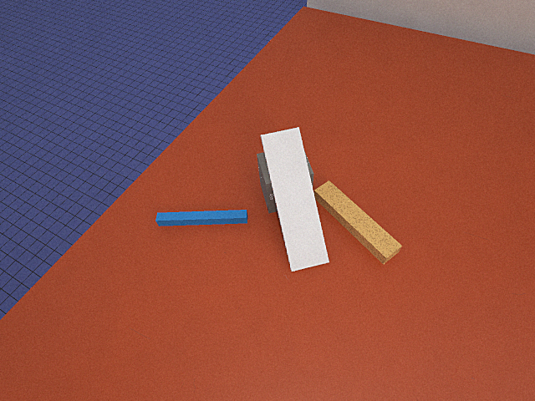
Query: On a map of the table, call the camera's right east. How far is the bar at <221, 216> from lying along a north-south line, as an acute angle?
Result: 85°
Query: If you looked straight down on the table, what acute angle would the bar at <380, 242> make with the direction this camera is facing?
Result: 32°
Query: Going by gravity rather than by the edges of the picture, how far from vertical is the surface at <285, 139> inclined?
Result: 54°
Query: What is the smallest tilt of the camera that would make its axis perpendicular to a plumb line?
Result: 54°
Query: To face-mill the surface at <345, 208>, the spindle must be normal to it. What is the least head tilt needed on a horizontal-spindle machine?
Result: 90°
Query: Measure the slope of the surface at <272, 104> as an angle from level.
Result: 0°
